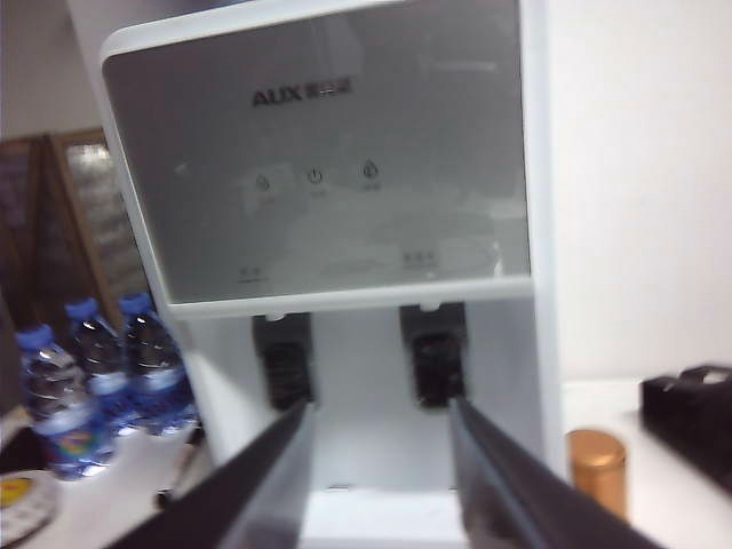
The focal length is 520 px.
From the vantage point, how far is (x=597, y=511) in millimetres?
63

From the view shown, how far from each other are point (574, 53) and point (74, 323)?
59.8 cm

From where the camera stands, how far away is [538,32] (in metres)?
0.245

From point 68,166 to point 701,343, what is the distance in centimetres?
192.7

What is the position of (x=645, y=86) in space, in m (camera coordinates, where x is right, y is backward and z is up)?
(0.251, -0.480, 0.172)

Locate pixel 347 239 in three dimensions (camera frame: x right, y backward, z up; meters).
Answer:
(-0.014, -0.296, 0.019)

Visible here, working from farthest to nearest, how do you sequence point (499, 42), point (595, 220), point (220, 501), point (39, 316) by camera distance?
1. point (39, 316)
2. point (595, 220)
3. point (499, 42)
4. point (220, 501)

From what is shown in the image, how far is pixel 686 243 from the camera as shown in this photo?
0.518 metres

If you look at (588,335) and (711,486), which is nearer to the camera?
(711,486)

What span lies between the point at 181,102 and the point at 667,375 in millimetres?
513

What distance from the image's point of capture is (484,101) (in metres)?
0.257

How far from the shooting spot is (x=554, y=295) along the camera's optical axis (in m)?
0.289

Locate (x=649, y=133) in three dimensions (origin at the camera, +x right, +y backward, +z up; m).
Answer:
(0.260, -0.492, 0.132)

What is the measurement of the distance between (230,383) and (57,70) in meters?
2.177

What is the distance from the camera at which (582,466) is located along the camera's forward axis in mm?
385

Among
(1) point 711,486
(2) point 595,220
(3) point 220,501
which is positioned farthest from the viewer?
(2) point 595,220

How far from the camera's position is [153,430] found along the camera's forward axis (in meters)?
0.623

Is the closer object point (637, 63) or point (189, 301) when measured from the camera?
point (189, 301)

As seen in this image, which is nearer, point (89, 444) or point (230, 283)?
point (230, 283)

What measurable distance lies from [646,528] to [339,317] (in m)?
0.299

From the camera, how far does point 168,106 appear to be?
11.41 inches

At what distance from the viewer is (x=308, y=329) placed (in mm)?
351

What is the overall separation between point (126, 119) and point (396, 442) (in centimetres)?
28.6
